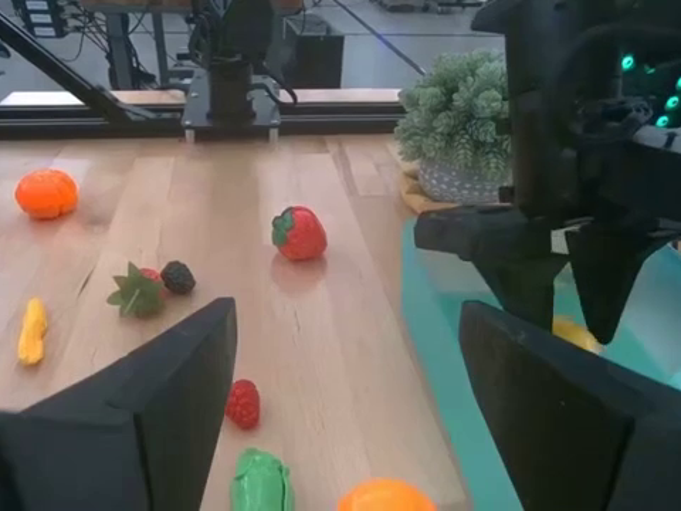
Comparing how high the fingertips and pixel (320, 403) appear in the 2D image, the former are higher.
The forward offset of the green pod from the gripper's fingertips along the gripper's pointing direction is 7.0 cm.
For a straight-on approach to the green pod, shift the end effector 3.0 cm left and 12.5 cm down.
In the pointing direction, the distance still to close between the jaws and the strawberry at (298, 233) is 26.7 cm.
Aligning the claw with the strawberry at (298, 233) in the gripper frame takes 1.5 cm left and 6.3 cm down.
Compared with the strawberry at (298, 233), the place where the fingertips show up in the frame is lower.
